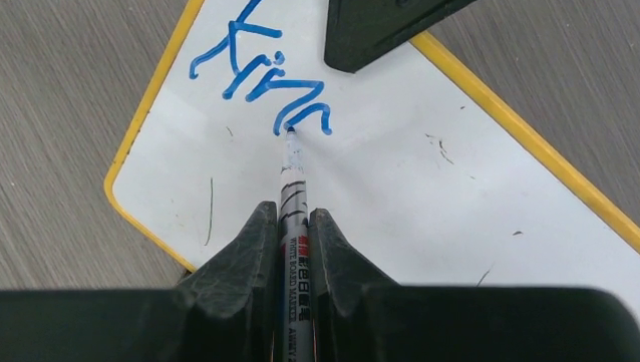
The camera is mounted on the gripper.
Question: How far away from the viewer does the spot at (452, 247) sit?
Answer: Roughly 0.197m.

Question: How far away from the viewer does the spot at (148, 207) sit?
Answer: Roughly 0.262m.

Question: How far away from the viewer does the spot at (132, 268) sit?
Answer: Roughly 0.293m.

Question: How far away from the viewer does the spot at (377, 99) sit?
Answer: Roughly 0.168m.

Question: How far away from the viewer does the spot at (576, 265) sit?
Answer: Roughly 0.179m.

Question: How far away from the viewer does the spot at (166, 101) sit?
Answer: Roughly 0.207m.

